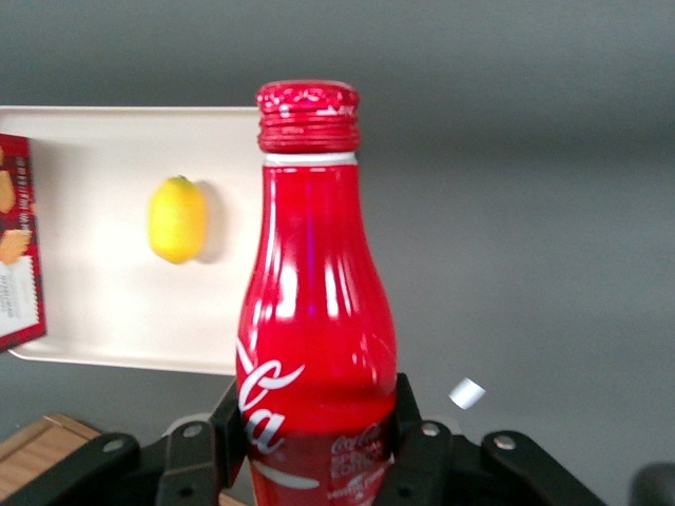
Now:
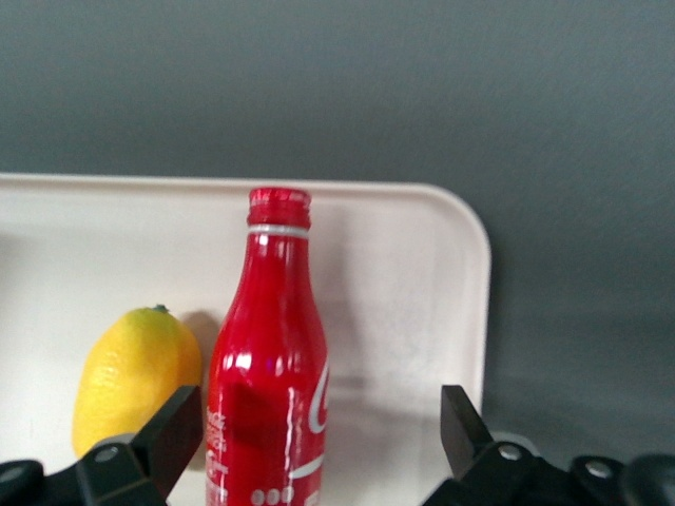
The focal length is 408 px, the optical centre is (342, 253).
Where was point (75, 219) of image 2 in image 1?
[111, 132]
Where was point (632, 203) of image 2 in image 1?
[432, 114]
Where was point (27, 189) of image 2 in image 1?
[74, 112]
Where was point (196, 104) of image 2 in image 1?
[184, 54]
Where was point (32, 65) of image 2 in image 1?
[58, 22]
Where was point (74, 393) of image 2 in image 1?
[129, 238]
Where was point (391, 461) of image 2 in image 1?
hidden
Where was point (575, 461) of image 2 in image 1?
on the gripper
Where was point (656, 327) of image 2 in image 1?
[441, 178]
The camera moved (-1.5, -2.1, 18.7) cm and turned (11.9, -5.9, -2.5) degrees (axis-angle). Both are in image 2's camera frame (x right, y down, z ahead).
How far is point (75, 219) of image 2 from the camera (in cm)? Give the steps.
In image 1: (111, 132)
Lens distortion: small
Without the rotation = (111, 132) rotated by (-11.9, 5.9, 2.5) degrees = (174, 216)
Parallax in x = 174 - 75 = 99 px
Pixels from centre = 174 - 342 = -168 px
Depth = (focal length * move right - pixels from centre * move ahead) / parallax = (408 * (-1.5) - (-168) * 18.7) / 99 = (-612 - (-3141.6)) / 99 = 2529.6 / 99 = 25.6 cm
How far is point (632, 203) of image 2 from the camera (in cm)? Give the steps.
In image 1: (432, 114)
Lens distortion: small
Without the rotation = (432, 114) rotated by (-11.9, 5.9, 2.5) degrees = (476, 206)
Parallax in x = 476 - 632 = -156 px
Pixels from centre = 476 - 342 = 134 px
Depth = (focal length * move right - pixels from centre * move ahead) / parallax = (408 * (-1.5) - 134 * 18.7) / (-156) = (-612 - 2505.8) / (-156) = -3117.8 / (-156) = 20.0 cm
